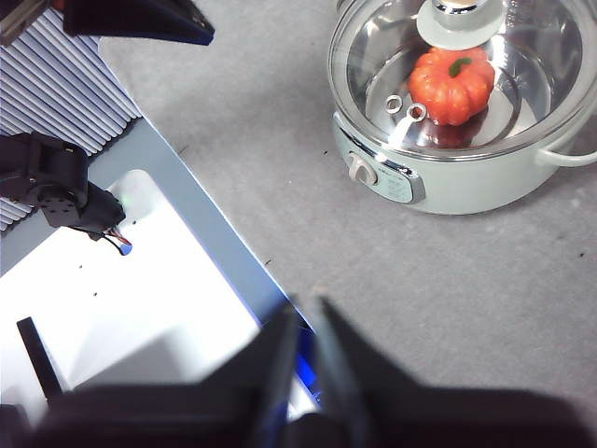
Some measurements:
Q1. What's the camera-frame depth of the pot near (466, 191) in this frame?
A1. I'd say 0.387 m.

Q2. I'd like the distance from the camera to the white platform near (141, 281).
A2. It's roughly 0.540 m from the lens.

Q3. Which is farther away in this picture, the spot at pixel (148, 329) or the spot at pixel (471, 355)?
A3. The spot at pixel (148, 329), it's more distant.

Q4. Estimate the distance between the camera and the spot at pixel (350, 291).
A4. I'd say 0.467 m.

